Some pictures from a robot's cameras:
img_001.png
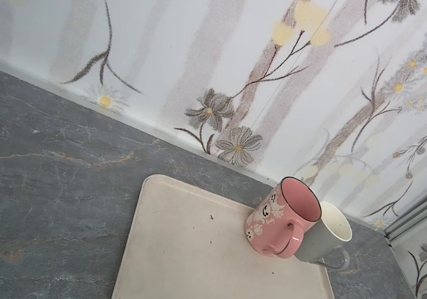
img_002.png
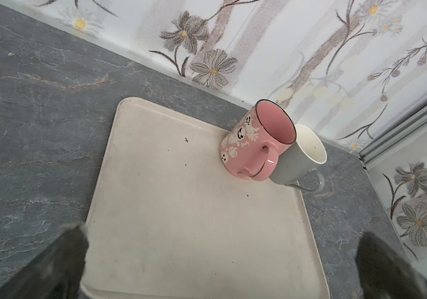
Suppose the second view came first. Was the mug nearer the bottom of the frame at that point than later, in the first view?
No
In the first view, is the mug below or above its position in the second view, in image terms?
Below
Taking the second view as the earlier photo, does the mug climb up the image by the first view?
No
